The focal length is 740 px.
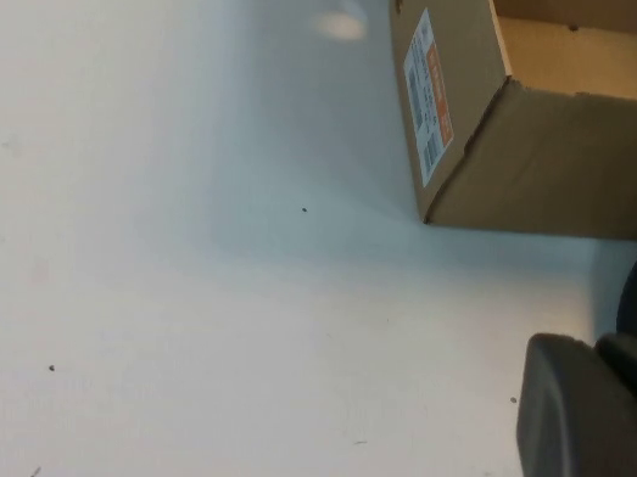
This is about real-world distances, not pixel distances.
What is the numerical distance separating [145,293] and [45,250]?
5.9 centimetres

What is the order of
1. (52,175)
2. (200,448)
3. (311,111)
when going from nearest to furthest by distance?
(200,448) < (52,175) < (311,111)

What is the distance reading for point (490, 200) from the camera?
42.9cm

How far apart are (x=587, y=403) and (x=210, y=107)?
411 millimetres

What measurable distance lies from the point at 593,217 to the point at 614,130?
0.088 meters

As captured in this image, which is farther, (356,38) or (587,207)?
(356,38)

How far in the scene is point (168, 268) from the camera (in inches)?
15.91

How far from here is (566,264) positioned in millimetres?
462

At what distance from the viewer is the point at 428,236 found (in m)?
0.452

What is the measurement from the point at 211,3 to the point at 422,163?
19.8 cm

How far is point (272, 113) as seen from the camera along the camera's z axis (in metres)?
0.481

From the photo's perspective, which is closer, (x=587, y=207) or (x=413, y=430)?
(x=413, y=430)

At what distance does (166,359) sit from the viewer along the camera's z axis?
375 millimetres

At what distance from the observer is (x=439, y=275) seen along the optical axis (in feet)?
1.436

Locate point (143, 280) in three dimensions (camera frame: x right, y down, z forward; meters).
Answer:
(-0.095, 0.023, 0.397)

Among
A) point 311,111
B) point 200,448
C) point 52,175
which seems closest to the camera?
point 200,448

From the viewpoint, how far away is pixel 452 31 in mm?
422

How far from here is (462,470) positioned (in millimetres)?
375

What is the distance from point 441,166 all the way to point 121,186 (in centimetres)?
18.5

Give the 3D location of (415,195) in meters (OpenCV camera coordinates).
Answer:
(0.061, -0.027, 0.467)

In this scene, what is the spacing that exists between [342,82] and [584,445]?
0.451 m

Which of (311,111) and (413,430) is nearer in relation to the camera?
(413,430)

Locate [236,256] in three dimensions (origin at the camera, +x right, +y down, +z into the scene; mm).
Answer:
(-46, 10, 417)
